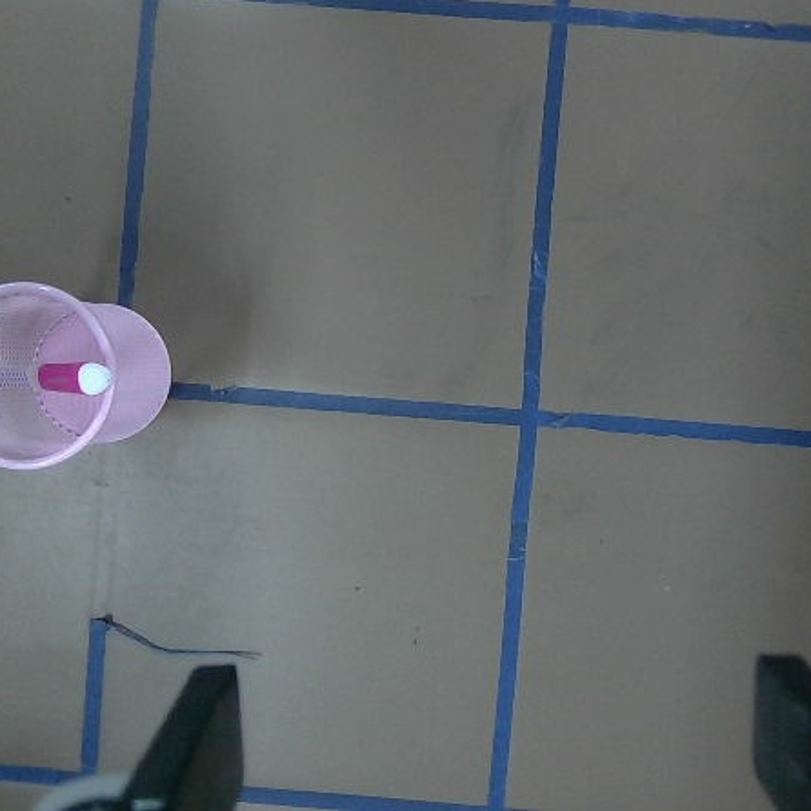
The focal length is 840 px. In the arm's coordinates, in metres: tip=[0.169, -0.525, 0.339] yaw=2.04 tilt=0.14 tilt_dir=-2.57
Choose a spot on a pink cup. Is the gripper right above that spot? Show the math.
Pink cup: at (15, 328)
Where the gripper would land: (461, 496)
Error right in the picture ≈ -0.238 m
Error up in the picture ≈ 0.099 m
Picture right, in the arm's axes = (cos(yaw), sin(yaw)) = (cos(2.04), sin(2.04)) = (-0.452, 0.892)
Picture up, in the arm's axes = (-sin(yaw), cos(yaw)) = (-0.892, -0.452)
Move = error right × picture right + error up × picture up = -0.238 × (-0.452, 0.892) + 0.099 × (-0.892, -0.452) = (0.019, -0.257) m
Goal = tip + move = (0.169, -0.525) + (0.019, -0.257) = (0.188, -0.782) m
Distance to move = √(0.019² + (-0.257)²) = 0.258 m
Lined up (within 0.02 m)? 0.258 ≥ 0.02, so no
